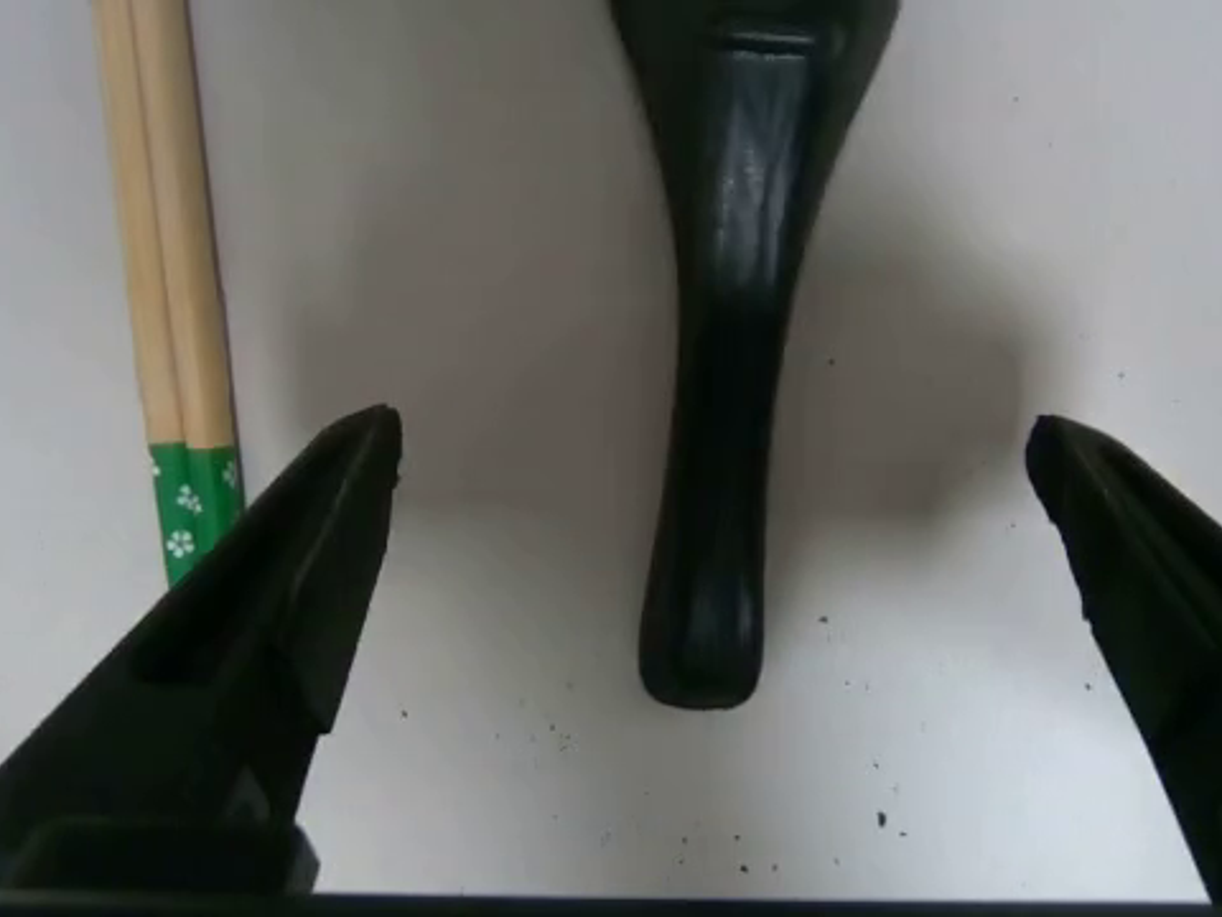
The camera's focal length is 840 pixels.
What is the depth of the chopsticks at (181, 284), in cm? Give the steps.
True size ≈ 1.5 cm
Opposite edges: (127, 291), (218, 280)
Apparent size = sqrt((218 - 127)^2 + (291 - 280)^2) = 92 px
Distance = focal length * true size / apparent size = 840 * 1.5 / 92 = 13.7 cm
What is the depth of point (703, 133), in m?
0.123
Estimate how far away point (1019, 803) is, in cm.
15.8
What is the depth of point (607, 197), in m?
0.142
